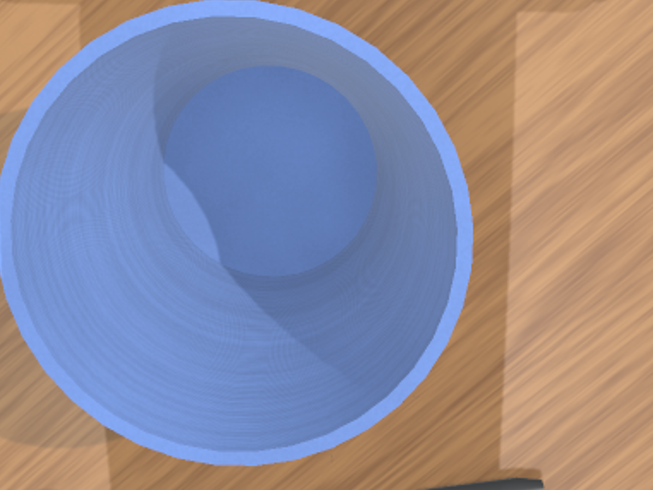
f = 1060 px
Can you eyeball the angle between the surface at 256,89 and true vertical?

90 deg

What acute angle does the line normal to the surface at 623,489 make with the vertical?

0 deg

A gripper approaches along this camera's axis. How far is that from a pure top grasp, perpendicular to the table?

13 deg

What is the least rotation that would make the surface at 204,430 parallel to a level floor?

81 deg

